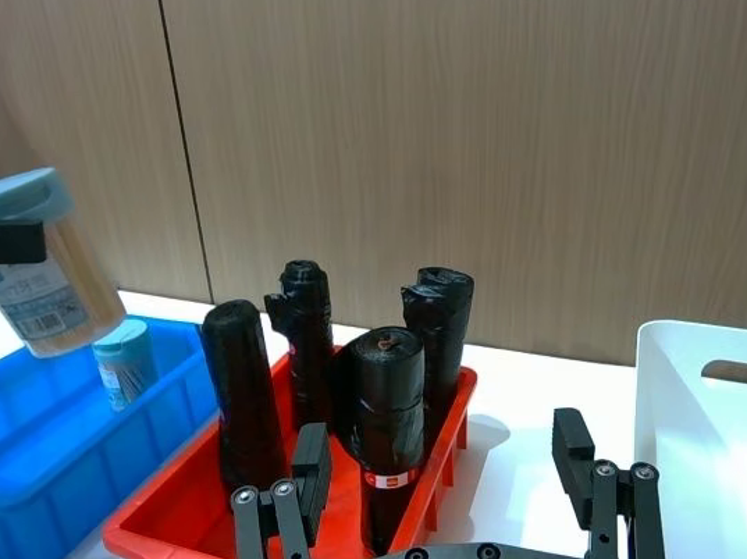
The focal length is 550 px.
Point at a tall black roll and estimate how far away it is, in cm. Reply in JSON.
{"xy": [251, 434], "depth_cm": 38.9}
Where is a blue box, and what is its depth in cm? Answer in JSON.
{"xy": [67, 458], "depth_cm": 37.8}
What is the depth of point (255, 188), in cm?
68.1
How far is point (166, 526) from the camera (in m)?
0.36
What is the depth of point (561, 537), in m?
0.40
